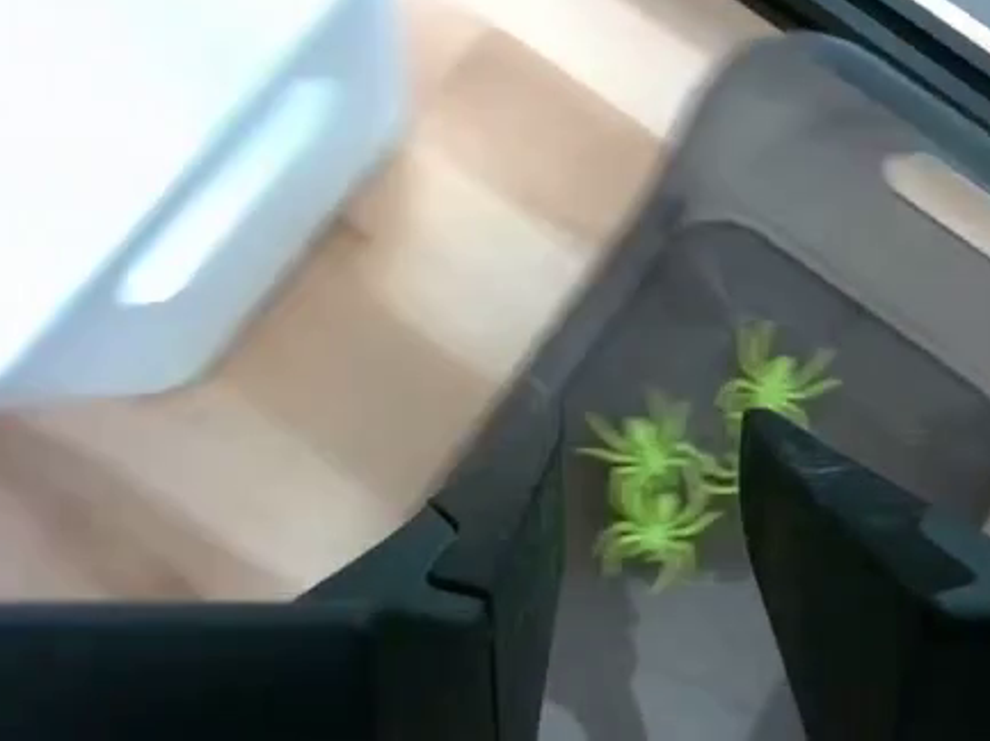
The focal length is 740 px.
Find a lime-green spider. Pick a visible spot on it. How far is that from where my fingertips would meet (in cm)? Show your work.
Where the fingertips would meet: at (671, 453), depth ≈ 10.9 cm
Lime-green spider: at (661, 524), depth ≈ 19.6 cm
Forward = object depth - fingertip depth = 19.6 - 10.9 = 8.7 cm
Right of the fingertips ≈ 0.6 cm
Down from the fingertips ≈ 3.4 cm
Straight-line distance = √(forward² + right² + down²) = √(8.7² + 0.6² + 3.4²) = 9.4 cm
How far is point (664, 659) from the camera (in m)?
0.193
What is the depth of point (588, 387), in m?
0.206
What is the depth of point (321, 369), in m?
0.205
